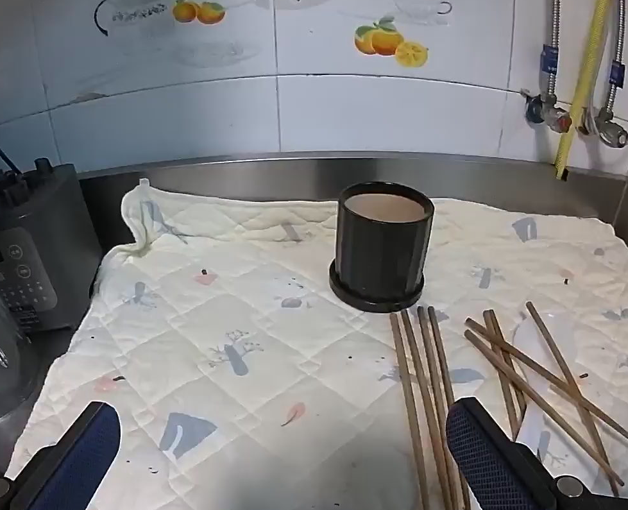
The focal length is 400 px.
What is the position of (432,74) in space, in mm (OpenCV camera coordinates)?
(165, -248, 486)

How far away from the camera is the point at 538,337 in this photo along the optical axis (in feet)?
1.248

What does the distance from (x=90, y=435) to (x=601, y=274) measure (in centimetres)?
64.1

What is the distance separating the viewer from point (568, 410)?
1.015ft

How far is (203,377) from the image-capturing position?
348 millimetres

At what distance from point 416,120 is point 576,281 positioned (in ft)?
1.063

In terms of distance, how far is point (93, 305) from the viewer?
1.394 feet

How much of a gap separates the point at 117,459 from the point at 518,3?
28.24 inches

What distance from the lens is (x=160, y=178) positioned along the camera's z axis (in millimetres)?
507

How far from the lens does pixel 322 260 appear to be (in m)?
0.511

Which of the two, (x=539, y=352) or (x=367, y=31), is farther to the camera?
(x=367, y=31)

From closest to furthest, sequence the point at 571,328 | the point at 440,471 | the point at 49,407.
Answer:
1. the point at 440,471
2. the point at 49,407
3. the point at 571,328

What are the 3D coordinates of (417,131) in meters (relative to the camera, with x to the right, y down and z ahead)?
(0.149, -0.176, 0.531)

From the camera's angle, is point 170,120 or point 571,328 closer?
point 571,328

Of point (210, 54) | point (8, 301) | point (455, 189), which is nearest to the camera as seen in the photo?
point (8, 301)

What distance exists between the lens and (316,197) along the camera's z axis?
545 mm

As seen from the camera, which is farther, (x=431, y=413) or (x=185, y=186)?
(x=185, y=186)

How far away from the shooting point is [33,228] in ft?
1.077

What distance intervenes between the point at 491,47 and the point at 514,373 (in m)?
0.429

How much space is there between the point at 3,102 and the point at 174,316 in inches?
16.93

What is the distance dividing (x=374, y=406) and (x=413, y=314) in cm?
13.7

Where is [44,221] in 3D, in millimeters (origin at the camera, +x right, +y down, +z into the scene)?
(-279, -41, 343)

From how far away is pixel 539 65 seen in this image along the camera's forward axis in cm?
47.6
